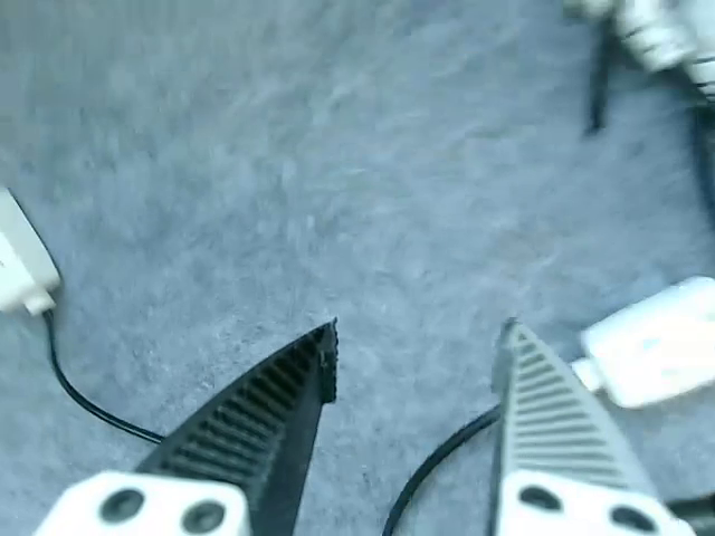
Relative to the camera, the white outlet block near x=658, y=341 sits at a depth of 17 cm.
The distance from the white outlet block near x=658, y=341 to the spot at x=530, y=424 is 11 cm.
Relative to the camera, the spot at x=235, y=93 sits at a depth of 20 cm.
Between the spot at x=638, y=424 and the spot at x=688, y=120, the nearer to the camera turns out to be the spot at x=688, y=120.
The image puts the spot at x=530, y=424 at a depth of 9 cm.
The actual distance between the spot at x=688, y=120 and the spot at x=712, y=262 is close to 5 cm.
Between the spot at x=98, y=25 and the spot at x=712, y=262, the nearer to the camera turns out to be the spot at x=712, y=262.
